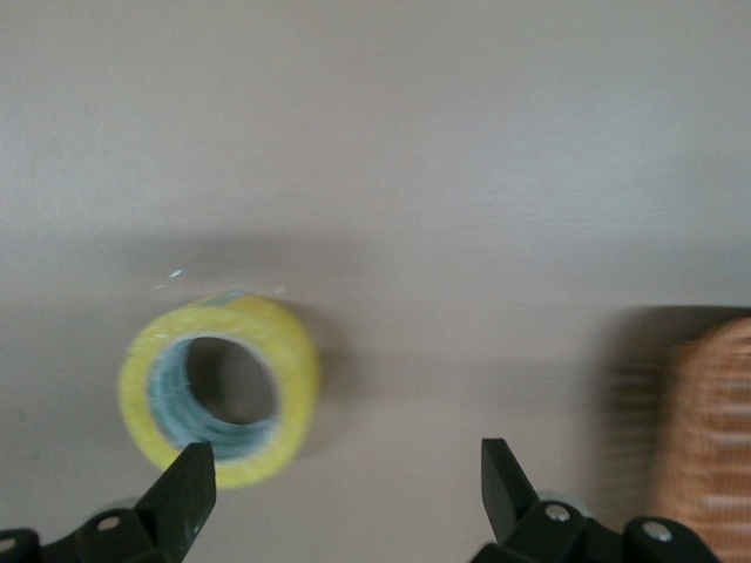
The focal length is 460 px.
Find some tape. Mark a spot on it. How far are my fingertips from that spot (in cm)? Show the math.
Where the fingertips would meet: pixel (348, 448), depth ~ 16.4 cm
Tape: pixel (166, 419), depth ~ 27.4 cm
Ahead = object depth - fingertip depth = 27.4 - 16.4 = 11.0 cm
Right of the fingertips ~ -11.8 cm
Down from the fingertips ~ 2.3 cm
Distance = sqrt(ahead**2 + right**2 + down**2) = sqrt(11.0**2 + (-11.8)**2 + 2.3**2) = 16.3 cm
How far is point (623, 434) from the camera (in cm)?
29.6
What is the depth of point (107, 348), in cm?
30.1
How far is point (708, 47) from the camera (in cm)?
26.7
